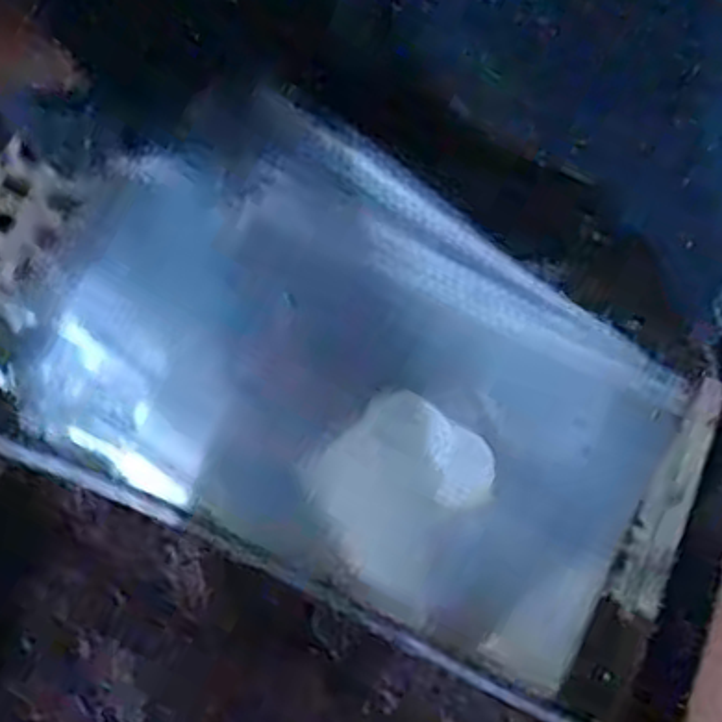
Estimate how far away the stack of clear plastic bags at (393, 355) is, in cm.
48.1
